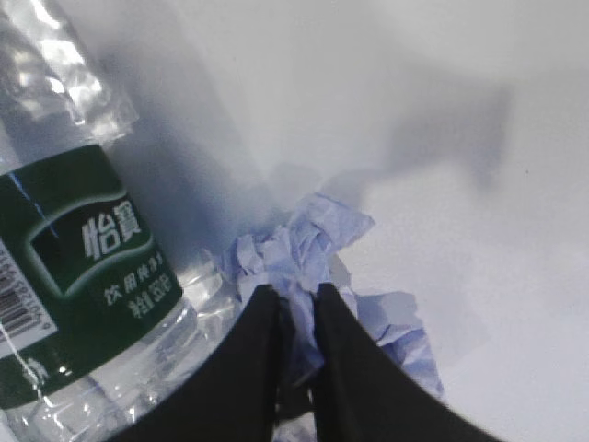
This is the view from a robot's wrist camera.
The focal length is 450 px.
the spot at (x=139, y=250) distance to camera (cm) = 13.1
farther of the spot at (x=325, y=71) and the spot at (x=65, y=424) = spot at (x=325, y=71)
sensor-to-spot at (x=168, y=382) distance (cm) = 12.9
depth offset the spot at (x=368, y=253) relative to the spot at (x=47, y=201) (cm) = 4.9
the spot at (x=467, y=147) distance to camera (cm) = 15.2
line length the spot at (x=368, y=253) to the spot at (x=168, y=382) (cm) = 7.8
the spot at (x=467, y=147) ↔ the spot at (x=139, y=250) distance (cm) = 11.0
